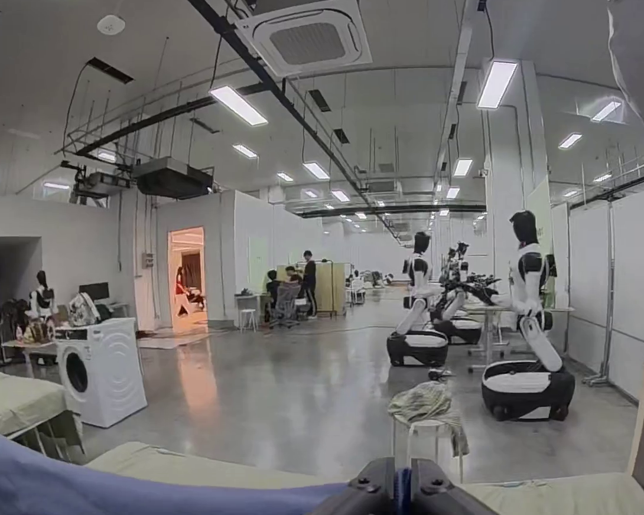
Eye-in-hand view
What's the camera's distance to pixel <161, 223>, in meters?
8.011 meters
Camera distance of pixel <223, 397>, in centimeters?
311.6 centimeters
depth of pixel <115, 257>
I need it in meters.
7.321 meters
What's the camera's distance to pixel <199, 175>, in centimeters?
735.0 centimeters
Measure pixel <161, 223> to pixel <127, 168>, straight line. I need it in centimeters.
172.9 centimeters
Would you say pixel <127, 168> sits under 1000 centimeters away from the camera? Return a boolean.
true
